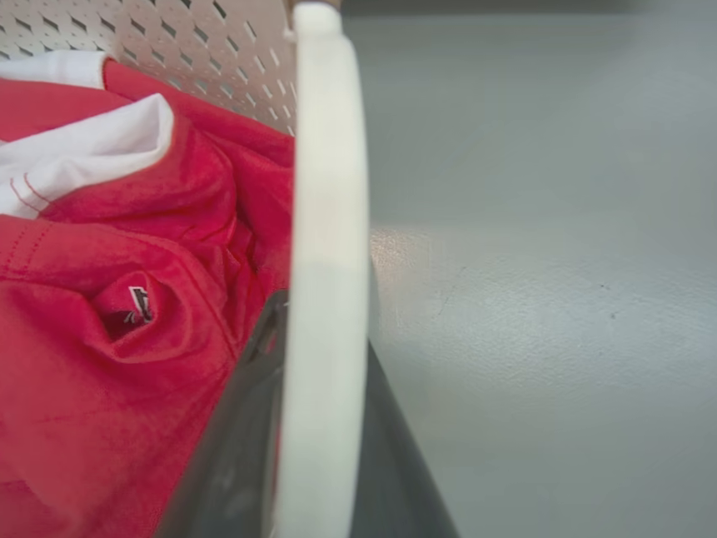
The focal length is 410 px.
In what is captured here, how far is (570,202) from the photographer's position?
7.86 inches

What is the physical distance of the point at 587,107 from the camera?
0.21 m

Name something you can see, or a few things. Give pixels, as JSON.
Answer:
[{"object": "handle", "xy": [328, 167]}]

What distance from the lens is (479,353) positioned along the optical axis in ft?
0.63

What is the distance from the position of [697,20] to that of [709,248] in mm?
110

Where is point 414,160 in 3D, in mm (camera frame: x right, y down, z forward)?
(27, -54, 210)

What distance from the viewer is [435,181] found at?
8.15 inches

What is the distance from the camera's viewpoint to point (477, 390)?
0.19 meters

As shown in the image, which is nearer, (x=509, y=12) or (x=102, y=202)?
(x=102, y=202)

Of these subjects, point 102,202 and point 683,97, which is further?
point 683,97

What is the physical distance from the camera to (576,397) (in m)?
0.18

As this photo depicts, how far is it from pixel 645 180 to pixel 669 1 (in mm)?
91

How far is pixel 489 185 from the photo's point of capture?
8.10 inches

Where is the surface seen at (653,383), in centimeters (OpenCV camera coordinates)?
(12.5, 4.9, 18.2)

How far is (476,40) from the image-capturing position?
0.22m

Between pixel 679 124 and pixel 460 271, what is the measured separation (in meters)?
0.12

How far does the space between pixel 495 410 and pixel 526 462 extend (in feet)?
0.08
